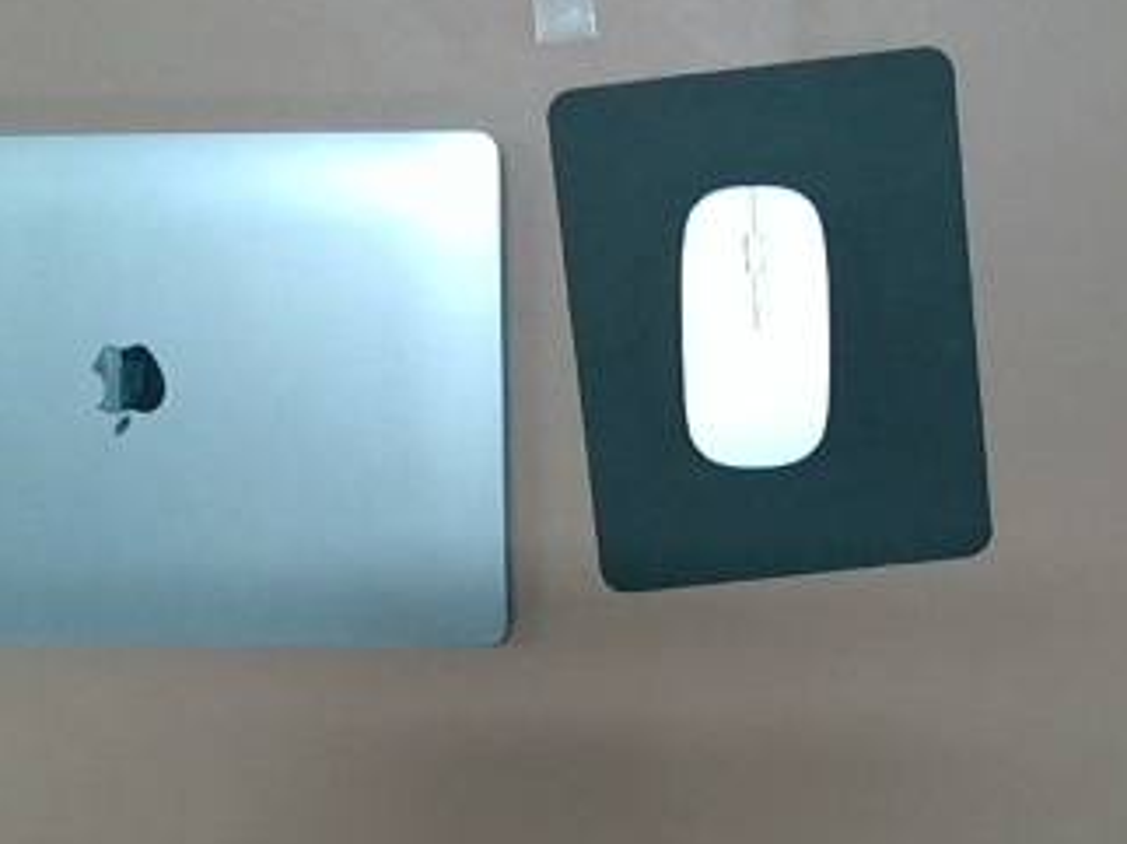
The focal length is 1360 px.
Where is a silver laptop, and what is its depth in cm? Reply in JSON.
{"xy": [134, 390], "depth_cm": 55.5}
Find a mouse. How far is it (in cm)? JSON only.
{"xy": [757, 267], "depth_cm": 55.1}
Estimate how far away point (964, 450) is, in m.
0.557
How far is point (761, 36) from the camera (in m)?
0.540
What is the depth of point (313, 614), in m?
0.565
